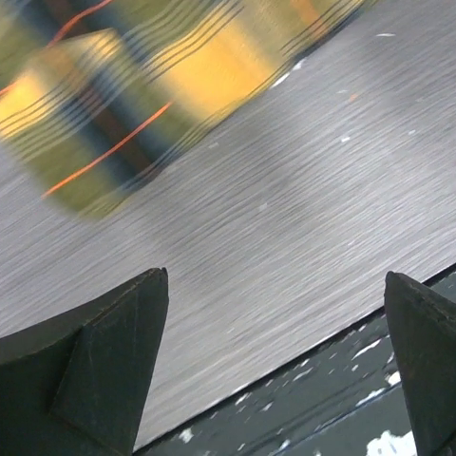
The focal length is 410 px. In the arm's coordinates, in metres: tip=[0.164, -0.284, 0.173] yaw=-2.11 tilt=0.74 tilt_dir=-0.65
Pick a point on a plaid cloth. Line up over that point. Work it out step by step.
Plaid cloth: at (104, 80)
Spot straight below the gripper: (258, 225)
Gap right in the image: about -0.103 m
Gap up in the image: about 0.102 m
Image right, in the arm's axes = (cos(yaw), sin(yaw)) = (cos(-2.11), sin(-2.11)) = (-0.513, -0.858)
Image up, in the arm's axes = (-sin(yaw), cos(yaw)) = (0.858, -0.513)
Move = gap right * image right + gap up * image up = -0.103 * (-0.513, -0.858) + 0.102 * (0.858, -0.513) = (0.140, 0.036) m
Target = tip + move = (0.164, -0.284) + (0.140, 0.036) = (0.304, -0.248) m
Length of the move = sqrt(0.140^2 + 0.036^2) = 0.145 m
Lined up to begin with (within 0.02 m)? 0.145 >= 0.02, so no
